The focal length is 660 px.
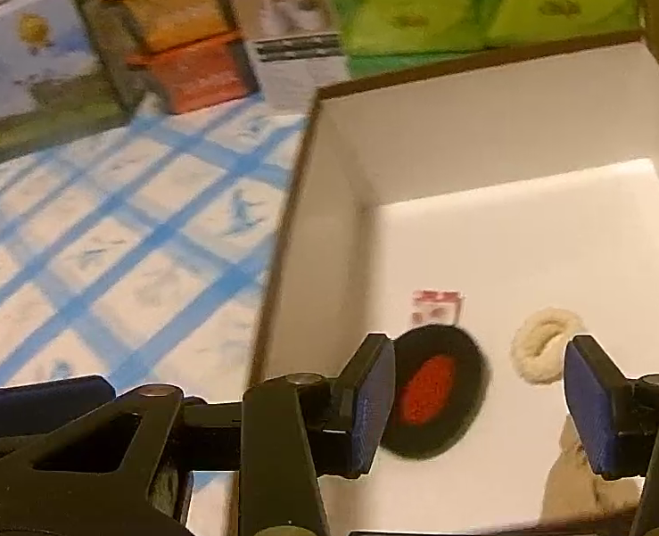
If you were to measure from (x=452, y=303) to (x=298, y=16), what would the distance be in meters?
0.340

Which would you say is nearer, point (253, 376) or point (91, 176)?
point (253, 376)

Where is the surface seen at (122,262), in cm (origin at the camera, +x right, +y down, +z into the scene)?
(-19.6, -0.1, 60.8)

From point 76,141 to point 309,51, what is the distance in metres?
0.388

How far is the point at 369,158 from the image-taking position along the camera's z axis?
511 millimetres

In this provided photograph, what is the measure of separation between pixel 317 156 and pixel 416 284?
0.374 feet

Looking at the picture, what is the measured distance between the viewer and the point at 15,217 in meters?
0.751

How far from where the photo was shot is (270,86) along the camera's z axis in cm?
69.6

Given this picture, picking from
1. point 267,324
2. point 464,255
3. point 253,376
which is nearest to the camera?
point 253,376

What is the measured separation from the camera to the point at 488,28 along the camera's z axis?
51.0 cm

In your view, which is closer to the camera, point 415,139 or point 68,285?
point 415,139

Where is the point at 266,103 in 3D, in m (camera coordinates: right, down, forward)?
(-0.076, -0.185, 0.750)

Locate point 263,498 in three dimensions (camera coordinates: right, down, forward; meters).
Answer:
(-0.008, 0.025, 0.071)

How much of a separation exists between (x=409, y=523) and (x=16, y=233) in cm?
57.8

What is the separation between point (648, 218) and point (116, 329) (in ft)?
1.405

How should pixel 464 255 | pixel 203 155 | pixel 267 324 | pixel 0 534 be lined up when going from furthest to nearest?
pixel 203 155 > pixel 464 255 > pixel 267 324 > pixel 0 534

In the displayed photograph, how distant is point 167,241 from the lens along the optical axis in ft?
2.001

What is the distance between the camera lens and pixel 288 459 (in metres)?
0.078

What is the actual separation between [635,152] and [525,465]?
0.896 feet

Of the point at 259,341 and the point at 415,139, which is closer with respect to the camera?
the point at 259,341

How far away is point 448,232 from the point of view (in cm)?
49.8

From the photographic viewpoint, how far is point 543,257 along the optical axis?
44.9 cm

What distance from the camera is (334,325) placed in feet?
1.363
